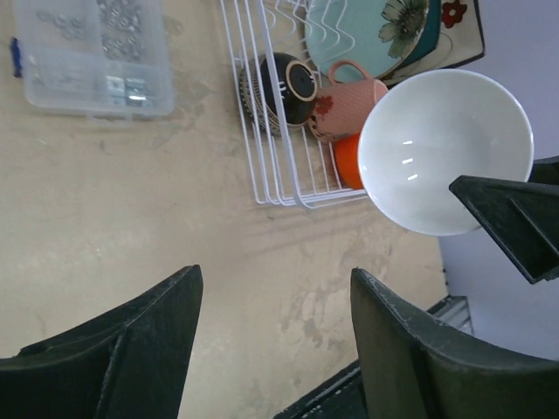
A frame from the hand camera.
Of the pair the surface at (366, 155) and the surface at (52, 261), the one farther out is the surface at (52, 261).
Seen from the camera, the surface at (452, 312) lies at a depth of 799 millimeters.
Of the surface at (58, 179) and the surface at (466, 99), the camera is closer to the surface at (466, 99).
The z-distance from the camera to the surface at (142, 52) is 423 millimeters.
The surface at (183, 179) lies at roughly 456 millimeters from the camera.
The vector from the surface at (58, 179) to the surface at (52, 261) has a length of 79 millimeters.
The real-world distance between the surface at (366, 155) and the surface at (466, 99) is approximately 80 millimeters.
